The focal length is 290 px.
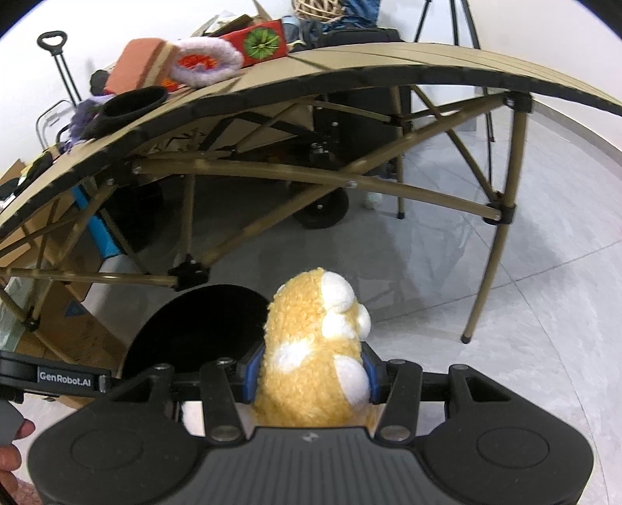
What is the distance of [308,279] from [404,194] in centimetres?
17.7

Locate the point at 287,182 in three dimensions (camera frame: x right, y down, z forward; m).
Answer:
(-0.096, -0.378, 1.076)

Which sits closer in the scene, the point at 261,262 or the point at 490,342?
the point at 490,342

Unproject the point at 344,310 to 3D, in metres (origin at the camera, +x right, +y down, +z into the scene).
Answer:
(0.014, 0.014, 0.129)

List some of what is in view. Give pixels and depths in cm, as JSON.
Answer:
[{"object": "tabletop", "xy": [350, 66], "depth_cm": 12.4}, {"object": "bin", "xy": [194, 330], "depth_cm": 38.6}, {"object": "black cup", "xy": [132, 103], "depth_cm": 19.0}]

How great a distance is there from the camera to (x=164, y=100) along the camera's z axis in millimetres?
206

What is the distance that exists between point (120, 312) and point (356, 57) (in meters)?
0.92

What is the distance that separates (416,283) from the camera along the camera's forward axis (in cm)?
64.2

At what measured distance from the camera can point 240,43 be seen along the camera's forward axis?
1.104ft

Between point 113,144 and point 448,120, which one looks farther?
point 448,120

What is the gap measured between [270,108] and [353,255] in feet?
1.43

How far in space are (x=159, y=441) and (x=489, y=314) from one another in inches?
25.69

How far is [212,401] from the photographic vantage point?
6.9 centimetres

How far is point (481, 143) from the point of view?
1102 millimetres

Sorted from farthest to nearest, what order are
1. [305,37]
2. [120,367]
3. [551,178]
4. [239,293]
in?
[551,178]
[120,367]
[305,37]
[239,293]

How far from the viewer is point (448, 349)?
1.700ft

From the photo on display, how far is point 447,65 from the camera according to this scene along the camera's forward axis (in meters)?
0.12

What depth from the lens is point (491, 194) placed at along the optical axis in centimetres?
31.5
